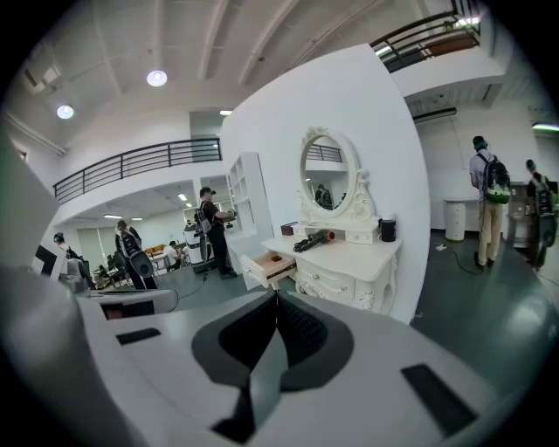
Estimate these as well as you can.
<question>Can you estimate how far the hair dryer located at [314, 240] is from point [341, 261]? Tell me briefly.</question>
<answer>Roughly 0.251 m.</answer>
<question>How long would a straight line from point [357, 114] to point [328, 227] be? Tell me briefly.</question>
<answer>Best guess: 0.751 m.</answer>
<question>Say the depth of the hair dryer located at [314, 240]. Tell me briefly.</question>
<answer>The hair dryer located at [314, 240] sits about 0.790 m away.</answer>
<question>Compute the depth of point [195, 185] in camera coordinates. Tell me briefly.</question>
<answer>It's about 3.210 m away.</answer>
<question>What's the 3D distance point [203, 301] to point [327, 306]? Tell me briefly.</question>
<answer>~2.105 m</answer>
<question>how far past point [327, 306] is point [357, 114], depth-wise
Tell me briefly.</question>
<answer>Roughly 0.515 m.</answer>
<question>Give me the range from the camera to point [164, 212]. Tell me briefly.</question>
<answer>About 3.662 m.</answer>
